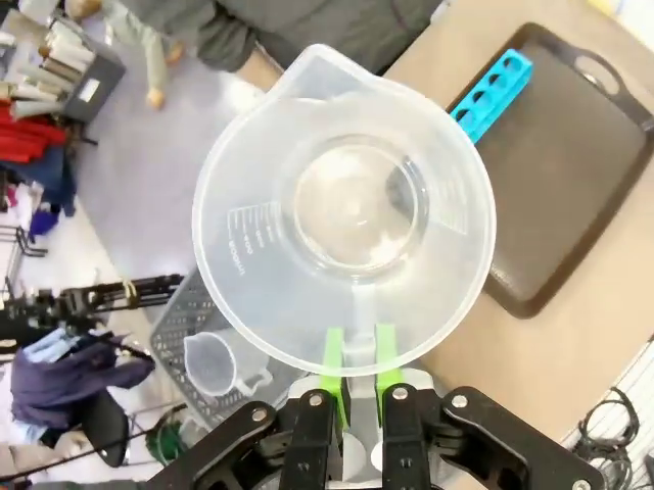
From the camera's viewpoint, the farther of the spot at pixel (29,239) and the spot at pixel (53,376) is the spot at pixel (29,239).
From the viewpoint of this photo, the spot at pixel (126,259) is 2.0 metres away.
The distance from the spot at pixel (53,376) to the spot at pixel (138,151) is 1.4 metres.
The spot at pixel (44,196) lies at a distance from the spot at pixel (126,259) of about 1.0 metres.
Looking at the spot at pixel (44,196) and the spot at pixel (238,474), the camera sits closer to the spot at pixel (238,474).
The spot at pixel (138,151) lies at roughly 2.0 metres from the camera.
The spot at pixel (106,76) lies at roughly 2.0 metres from the camera.
